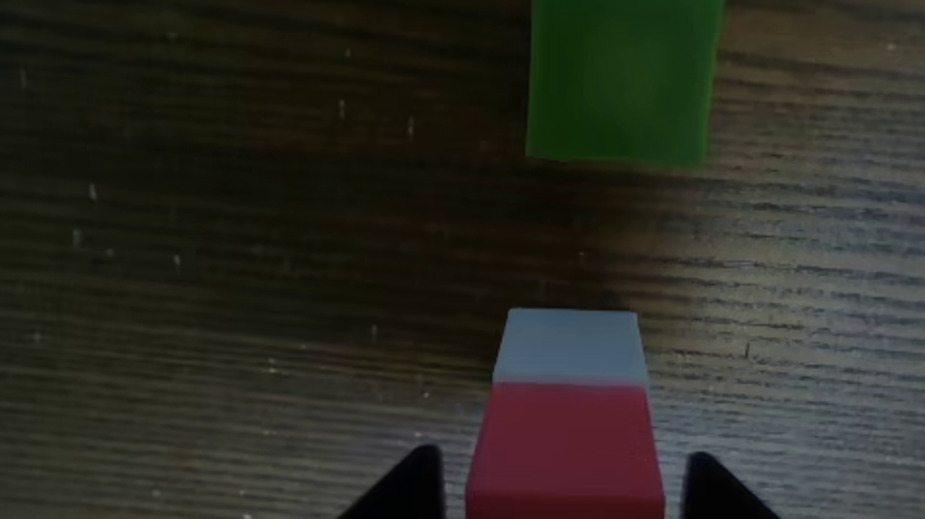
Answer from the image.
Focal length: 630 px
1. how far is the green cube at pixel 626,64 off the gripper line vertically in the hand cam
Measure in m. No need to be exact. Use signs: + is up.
0.06
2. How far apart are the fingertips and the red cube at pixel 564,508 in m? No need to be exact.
0.02
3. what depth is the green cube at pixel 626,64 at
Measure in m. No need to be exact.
0.09
